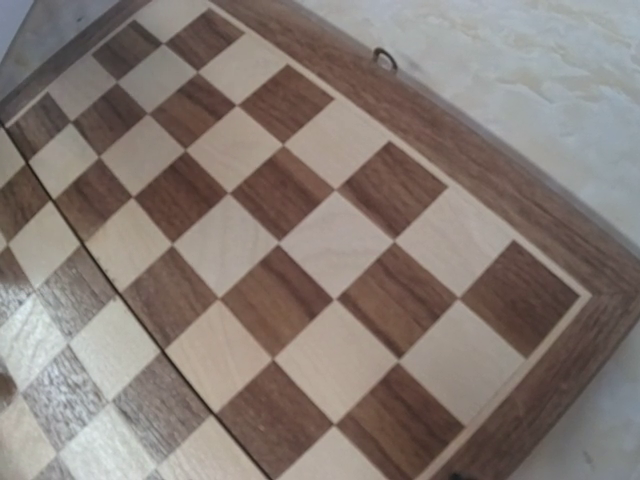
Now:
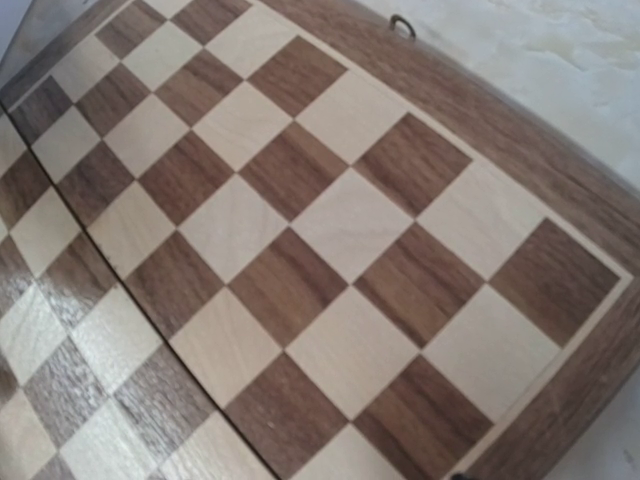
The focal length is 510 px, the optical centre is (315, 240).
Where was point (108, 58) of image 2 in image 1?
[105, 78]
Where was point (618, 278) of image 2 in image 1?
[578, 296]
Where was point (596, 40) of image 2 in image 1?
[564, 74]
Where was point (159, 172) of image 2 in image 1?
[155, 191]
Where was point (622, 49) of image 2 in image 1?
[588, 83]
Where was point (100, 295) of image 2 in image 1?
[99, 307]
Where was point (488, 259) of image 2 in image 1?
[460, 277]
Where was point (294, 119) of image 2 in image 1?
[283, 144]
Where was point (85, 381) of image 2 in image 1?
[84, 388]
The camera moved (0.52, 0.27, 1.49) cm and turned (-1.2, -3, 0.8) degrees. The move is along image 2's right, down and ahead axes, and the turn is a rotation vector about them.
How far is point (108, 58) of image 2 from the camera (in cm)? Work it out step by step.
Match in image 1: (105, 78)
Lens distortion: too large to triangulate
Depth by eye ≈ 22.5 cm
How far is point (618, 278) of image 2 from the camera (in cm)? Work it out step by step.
Match in image 1: (578, 296)
Lens distortion: too large to triangulate
Depth by eye ≈ 14.4 cm
